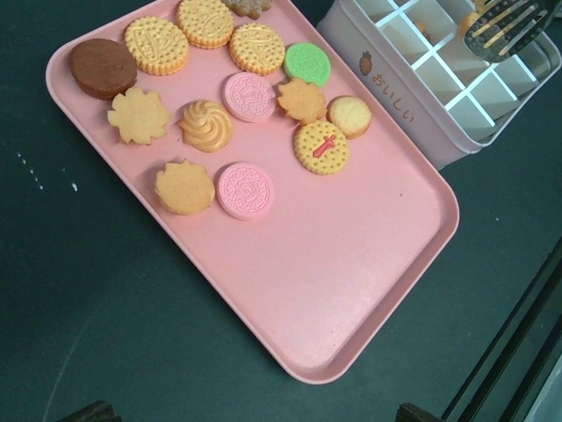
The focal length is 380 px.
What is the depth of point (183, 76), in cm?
30.2
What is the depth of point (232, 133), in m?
0.302
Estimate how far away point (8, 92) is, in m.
0.262
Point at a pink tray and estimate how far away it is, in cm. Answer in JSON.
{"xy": [313, 268], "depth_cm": 29.3}
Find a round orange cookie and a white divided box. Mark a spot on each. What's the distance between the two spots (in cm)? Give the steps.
Round orange cookie: pixel (320, 142), depth ≈ 31.7 cm
White divided box: pixel (452, 96), depth ≈ 33.1 cm
Difference across the image ≈ 12.5 cm
Depth difference = 33.1 − 31.7 = 1.4 cm
Total distance = √(difference across the image² + depth difference²) = √(12.5² + 1.4²) = 12.6 cm
